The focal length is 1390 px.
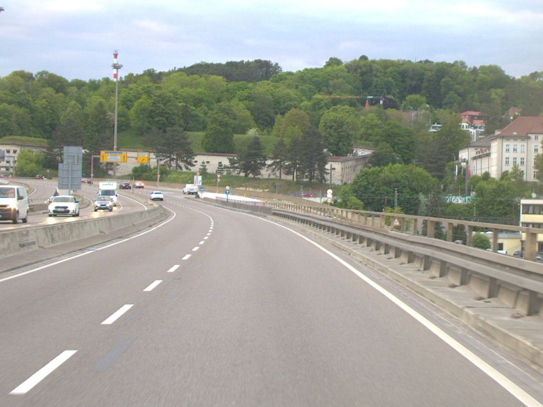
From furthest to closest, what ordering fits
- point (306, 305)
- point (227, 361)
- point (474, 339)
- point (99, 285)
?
1. point (99, 285)
2. point (306, 305)
3. point (474, 339)
4. point (227, 361)

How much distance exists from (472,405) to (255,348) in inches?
155

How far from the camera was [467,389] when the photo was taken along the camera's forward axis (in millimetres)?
10989

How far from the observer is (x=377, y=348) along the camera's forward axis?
13.9 m

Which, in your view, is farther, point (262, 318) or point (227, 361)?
point (262, 318)

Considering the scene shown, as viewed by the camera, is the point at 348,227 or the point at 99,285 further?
the point at 348,227

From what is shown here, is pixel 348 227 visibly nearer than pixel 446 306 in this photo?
No

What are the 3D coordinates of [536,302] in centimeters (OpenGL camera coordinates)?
(314, -117, -1639)

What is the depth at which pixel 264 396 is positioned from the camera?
1055 cm

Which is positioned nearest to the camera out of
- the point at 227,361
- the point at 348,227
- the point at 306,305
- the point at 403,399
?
the point at 403,399

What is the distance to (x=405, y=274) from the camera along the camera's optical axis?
83.2 feet

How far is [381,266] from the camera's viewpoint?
2983cm

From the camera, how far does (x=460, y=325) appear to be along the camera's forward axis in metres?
16.4

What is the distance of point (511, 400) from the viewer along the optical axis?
1040cm

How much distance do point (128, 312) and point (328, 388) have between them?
7411mm

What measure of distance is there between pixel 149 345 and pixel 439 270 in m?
11.8

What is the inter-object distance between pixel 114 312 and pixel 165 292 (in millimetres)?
3439

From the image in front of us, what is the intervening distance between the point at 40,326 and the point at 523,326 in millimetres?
5501

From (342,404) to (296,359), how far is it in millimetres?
2843

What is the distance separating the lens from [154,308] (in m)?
18.7

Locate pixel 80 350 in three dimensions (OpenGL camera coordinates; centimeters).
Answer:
(-184, -140, -1333)

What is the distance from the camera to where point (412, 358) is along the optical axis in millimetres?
12916

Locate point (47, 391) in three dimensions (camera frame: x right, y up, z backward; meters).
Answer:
(-1.73, -1.44, -10.71)
